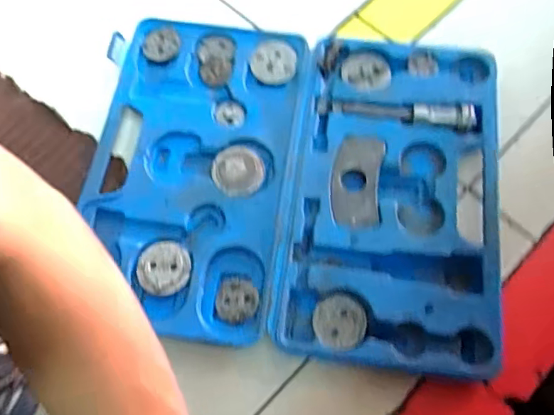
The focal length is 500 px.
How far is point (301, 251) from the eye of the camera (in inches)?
18.39

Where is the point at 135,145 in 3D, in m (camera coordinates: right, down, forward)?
(-0.148, -0.065, 0.519)

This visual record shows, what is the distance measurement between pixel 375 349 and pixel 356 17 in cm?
38.8

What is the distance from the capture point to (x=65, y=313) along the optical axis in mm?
247

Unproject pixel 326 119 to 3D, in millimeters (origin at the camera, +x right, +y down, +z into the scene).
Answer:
(51, -91, 513)

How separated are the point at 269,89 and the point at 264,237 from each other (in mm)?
177

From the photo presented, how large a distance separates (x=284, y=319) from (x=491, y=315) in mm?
177

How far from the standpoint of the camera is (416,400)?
0.424 m

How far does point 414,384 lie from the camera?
0.427 m

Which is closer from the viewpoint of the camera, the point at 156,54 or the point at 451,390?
the point at 451,390

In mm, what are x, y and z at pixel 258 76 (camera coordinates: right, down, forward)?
(-21, -146, 552)

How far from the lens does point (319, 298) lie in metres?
0.451

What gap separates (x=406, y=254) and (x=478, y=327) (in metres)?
0.086

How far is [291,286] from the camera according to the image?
45.3 centimetres

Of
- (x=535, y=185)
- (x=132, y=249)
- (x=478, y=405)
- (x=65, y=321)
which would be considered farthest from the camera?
(x=535, y=185)

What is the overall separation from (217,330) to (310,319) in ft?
0.276

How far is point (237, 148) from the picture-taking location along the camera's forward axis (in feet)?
1.674

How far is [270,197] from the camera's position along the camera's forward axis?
488mm

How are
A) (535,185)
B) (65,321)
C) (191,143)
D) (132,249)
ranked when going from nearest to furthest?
(65,321) < (132,249) < (191,143) < (535,185)

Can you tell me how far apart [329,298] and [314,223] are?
72 mm

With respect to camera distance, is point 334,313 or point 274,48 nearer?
point 334,313

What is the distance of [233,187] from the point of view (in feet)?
1.624

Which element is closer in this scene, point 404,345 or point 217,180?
point 404,345
